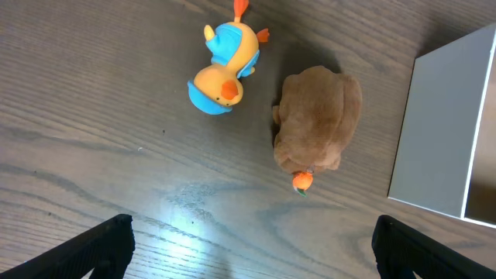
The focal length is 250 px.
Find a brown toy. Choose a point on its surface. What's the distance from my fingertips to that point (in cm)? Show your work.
Where the fingertips would meet: pixel (247, 229), depth ≈ 9.5 cm
Brown toy: pixel (315, 113), depth ≈ 22.6 cm
Forward = object depth − fingertip depth = 22.6 − 9.5 = 13.1 cm
Right of the fingertips ≈ 6.0 cm
Down from the fingertips ≈ -5.7 cm
Straight-line distance = √(forward² + right² + down²) = √(13.1² + 6.0² + (-5.7)²) = 15.5 cm
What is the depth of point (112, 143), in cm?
28.5
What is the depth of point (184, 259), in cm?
28.8
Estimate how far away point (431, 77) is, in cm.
29.0
